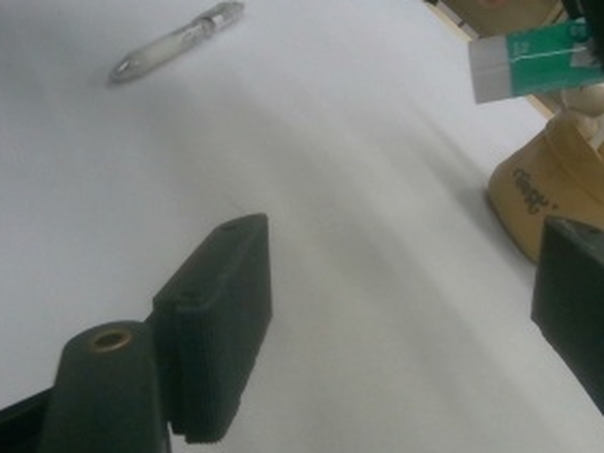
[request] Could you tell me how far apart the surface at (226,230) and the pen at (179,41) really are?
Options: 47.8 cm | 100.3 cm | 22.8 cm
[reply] 22.8 cm
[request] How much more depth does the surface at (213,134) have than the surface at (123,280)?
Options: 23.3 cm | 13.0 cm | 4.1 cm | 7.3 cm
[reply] 7.3 cm
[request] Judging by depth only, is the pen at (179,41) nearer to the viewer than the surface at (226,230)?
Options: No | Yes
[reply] No
